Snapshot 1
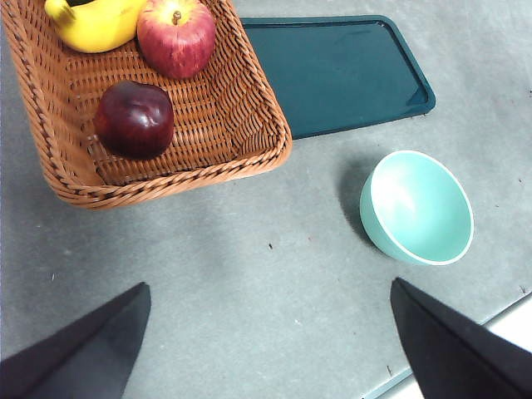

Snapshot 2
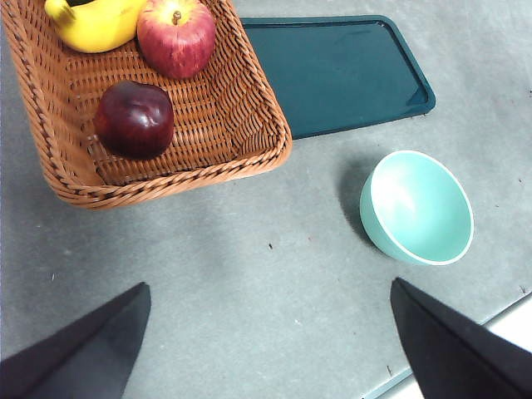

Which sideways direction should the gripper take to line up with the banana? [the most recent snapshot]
Left
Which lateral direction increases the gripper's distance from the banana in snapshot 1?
Right
